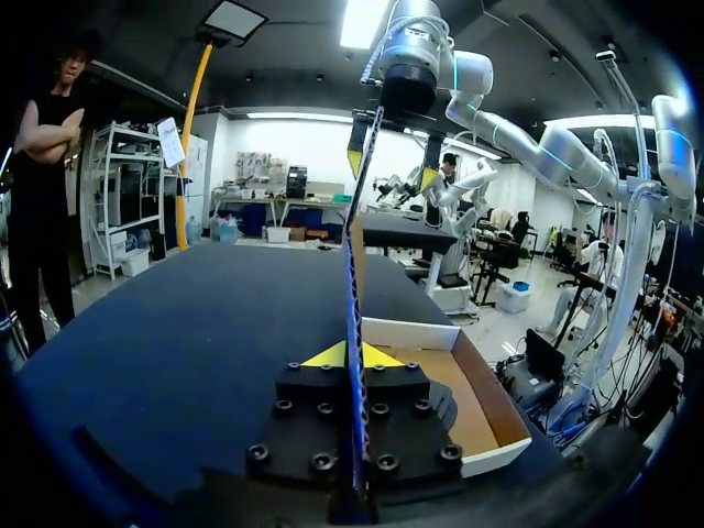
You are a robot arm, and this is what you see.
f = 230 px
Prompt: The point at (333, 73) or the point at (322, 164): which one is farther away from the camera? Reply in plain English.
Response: That's the point at (322, 164).

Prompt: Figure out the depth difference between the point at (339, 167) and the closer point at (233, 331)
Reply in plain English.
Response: About 4.31 m.

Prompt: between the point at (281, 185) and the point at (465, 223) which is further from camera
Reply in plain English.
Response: The point at (281, 185) is further away.

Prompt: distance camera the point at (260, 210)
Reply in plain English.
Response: About 4.22 m.

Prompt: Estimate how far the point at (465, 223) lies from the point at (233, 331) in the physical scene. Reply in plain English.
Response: That's roughly 1.93 m.

